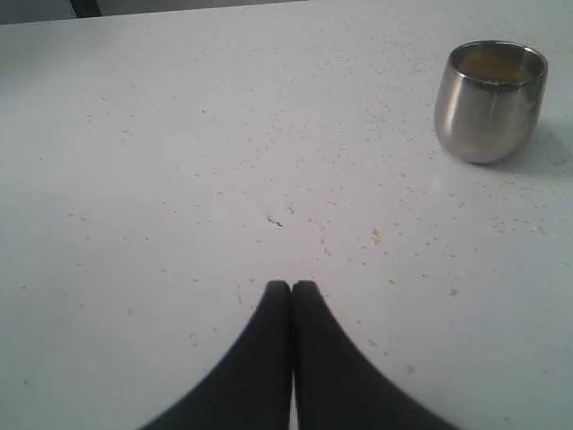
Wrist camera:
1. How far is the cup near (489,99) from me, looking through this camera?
0.307 m
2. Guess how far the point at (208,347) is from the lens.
0.265 m
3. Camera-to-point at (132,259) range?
0.317 m
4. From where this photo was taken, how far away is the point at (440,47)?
0.498 m
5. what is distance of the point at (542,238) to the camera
0.299 m
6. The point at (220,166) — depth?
0.384 m
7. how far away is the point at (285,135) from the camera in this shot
0.409 m
